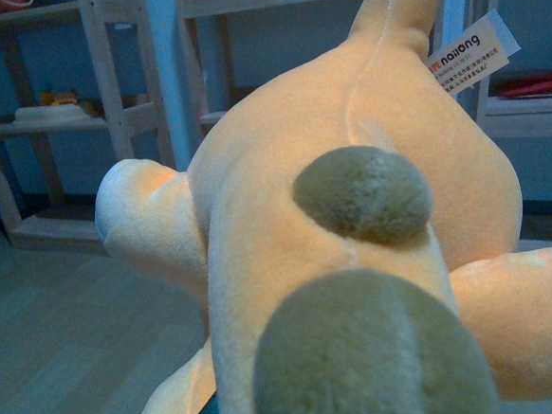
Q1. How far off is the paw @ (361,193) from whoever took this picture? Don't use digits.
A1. Sixty-one millimetres

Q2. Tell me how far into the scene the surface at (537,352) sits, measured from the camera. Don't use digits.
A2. Eighty-nine millimetres

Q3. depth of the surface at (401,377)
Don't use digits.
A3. Forty-nine millimetres

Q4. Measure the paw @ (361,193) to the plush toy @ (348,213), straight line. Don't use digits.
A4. Four millimetres

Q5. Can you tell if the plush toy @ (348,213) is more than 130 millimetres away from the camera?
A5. No

